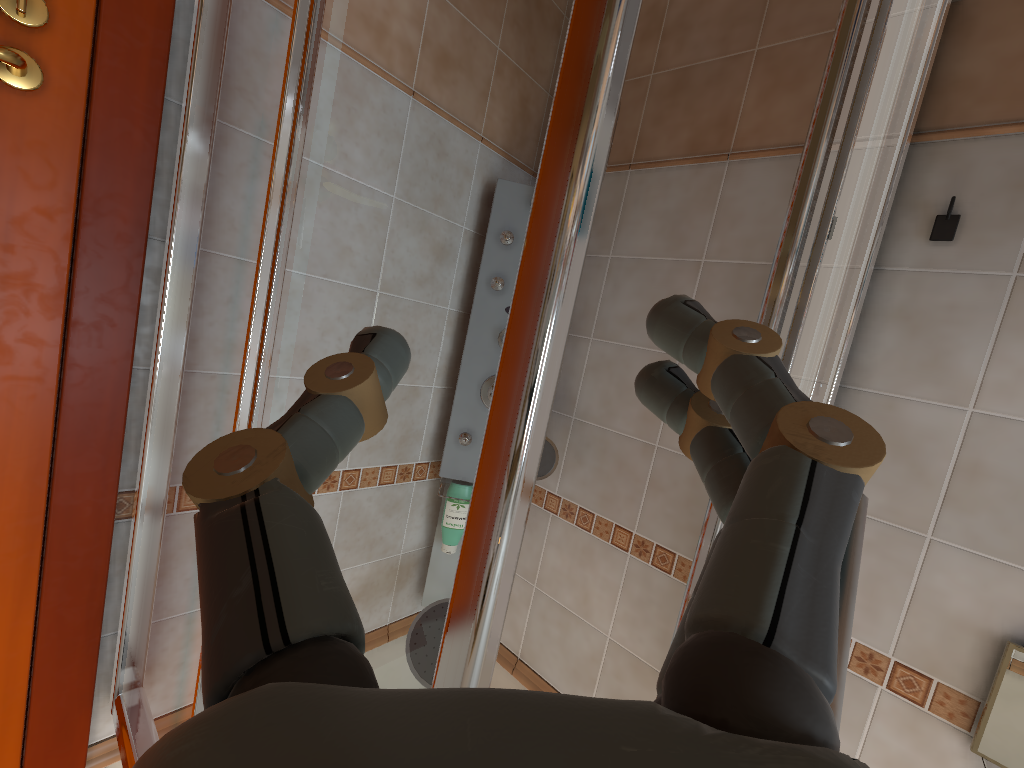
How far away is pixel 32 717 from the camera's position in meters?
0.685

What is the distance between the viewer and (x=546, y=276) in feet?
0.692

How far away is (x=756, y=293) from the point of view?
85.7 centimetres

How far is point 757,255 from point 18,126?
1.126 m

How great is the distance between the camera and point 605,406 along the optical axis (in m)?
1.056

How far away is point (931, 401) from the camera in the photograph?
27.10 inches

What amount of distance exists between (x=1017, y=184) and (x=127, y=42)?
1256 mm

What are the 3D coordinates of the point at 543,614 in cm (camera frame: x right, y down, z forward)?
(8.1, 58.9, 113.9)

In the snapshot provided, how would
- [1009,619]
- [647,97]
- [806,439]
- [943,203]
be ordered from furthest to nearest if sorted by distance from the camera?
[647,97] → [943,203] → [1009,619] → [806,439]

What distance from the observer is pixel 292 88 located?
406 millimetres

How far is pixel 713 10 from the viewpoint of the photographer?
941 mm

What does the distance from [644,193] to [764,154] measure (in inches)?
9.64

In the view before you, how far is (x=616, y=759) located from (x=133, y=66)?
0.903 metres

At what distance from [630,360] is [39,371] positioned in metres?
1.005

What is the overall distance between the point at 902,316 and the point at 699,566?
1.917 feet

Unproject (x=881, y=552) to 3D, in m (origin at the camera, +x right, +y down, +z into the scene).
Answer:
(0.594, 0.271, 0.716)

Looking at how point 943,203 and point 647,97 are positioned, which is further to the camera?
point 647,97

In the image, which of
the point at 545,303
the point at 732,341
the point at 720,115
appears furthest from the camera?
the point at 720,115

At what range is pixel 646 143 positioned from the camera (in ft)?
3.362

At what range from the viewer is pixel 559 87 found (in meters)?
0.212

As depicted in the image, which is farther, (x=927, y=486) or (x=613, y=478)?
(x=613, y=478)

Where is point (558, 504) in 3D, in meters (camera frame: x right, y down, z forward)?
(0.118, 0.305, 1.128)
